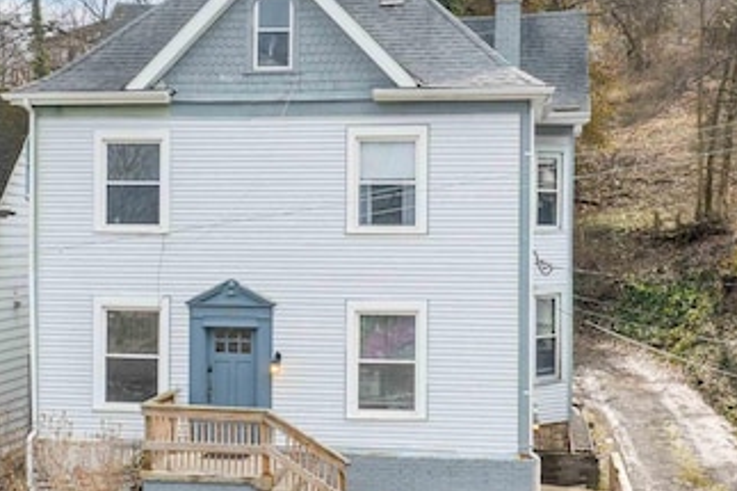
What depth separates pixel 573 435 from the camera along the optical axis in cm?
1927

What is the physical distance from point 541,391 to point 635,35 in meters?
26.9

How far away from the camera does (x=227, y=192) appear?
16381mm

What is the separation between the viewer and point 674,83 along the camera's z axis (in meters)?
36.2

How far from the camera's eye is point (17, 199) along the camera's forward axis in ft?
70.0

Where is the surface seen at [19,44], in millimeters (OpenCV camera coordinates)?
(-12161, -6996, 34247)

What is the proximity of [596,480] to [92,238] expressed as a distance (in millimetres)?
10011

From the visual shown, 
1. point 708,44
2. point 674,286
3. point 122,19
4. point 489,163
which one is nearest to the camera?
point 489,163

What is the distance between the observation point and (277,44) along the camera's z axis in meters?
16.2

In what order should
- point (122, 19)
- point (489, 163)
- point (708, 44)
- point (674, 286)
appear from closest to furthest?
point (489, 163)
point (122, 19)
point (674, 286)
point (708, 44)

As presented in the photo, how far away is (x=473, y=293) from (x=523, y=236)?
1220 mm

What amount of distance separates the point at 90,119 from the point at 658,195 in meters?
22.2

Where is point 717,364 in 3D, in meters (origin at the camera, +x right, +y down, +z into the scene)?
(8.65, 2.94, 24.06)

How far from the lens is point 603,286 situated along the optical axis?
29.4 m

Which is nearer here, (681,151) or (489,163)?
(489,163)

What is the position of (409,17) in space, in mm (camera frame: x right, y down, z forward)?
(694, -3841, 16477)

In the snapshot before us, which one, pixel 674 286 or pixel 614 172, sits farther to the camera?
pixel 614 172

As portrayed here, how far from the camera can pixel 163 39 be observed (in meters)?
17.1

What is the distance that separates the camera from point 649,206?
32.9 m

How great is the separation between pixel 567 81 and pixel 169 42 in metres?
7.58

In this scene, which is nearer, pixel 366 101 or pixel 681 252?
pixel 366 101

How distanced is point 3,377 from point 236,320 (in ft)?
24.8

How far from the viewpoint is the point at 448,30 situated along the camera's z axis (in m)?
16.2
